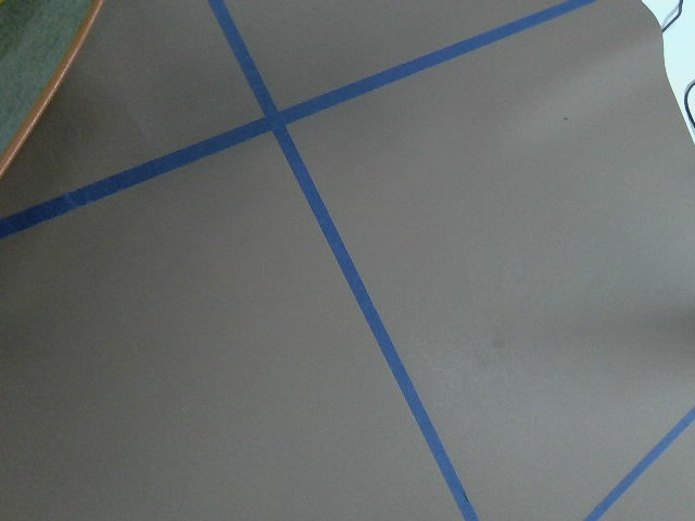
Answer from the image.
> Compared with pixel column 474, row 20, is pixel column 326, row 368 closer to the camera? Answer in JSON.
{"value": true}
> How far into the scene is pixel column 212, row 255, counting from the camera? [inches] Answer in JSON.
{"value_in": 12.6}
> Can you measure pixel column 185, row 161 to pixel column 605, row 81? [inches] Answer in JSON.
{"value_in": 15.1}
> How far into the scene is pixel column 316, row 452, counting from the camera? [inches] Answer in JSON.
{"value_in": 13.2}
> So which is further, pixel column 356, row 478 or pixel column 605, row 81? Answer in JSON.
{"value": "pixel column 605, row 81"}
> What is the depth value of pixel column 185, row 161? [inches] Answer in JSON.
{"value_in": 12.5}
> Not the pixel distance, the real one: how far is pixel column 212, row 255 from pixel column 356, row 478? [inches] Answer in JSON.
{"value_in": 7.1}
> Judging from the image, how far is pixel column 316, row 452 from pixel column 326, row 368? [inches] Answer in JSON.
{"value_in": 2.2}
